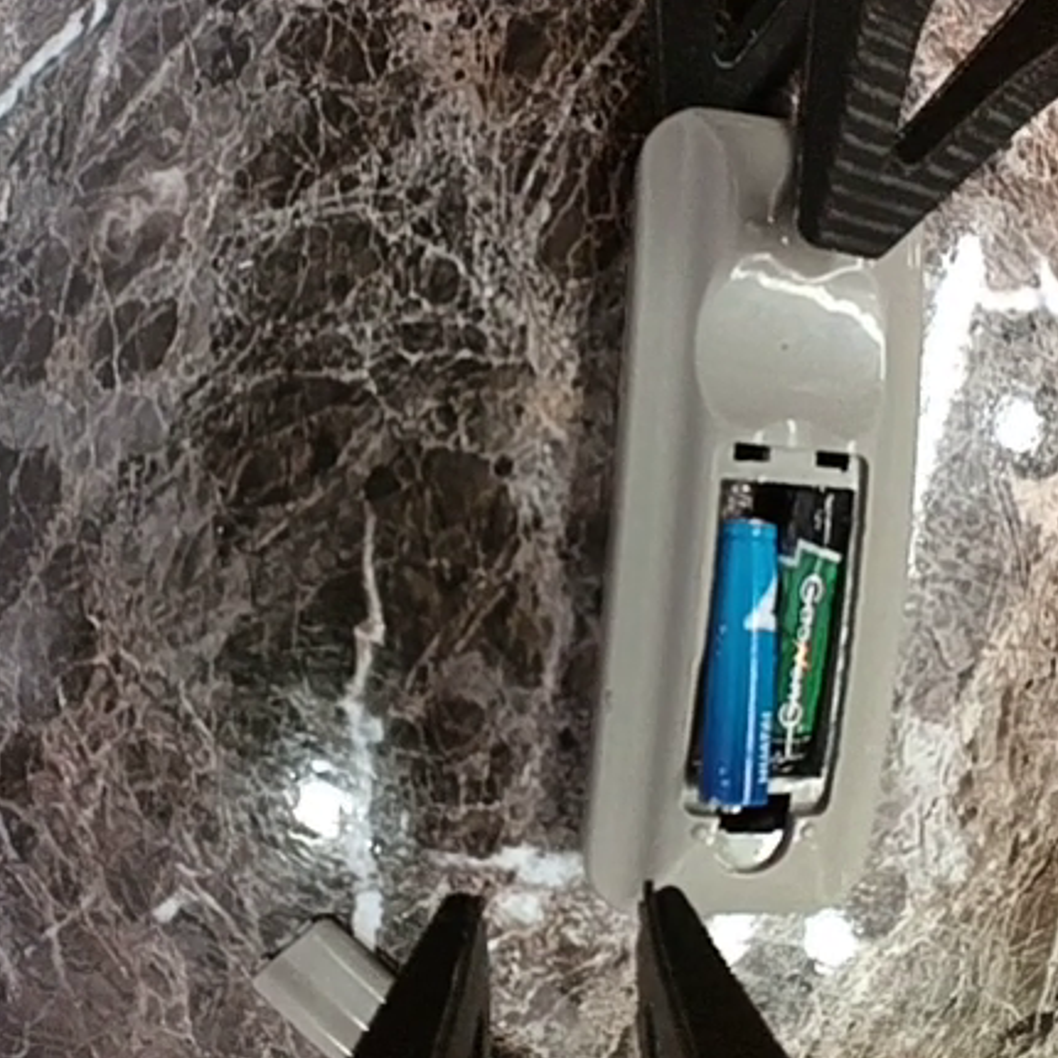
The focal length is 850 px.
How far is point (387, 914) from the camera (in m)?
0.140
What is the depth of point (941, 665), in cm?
14.3
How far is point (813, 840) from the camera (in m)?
0.121
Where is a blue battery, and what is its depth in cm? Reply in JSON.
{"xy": [744, 653], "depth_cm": 11.7}
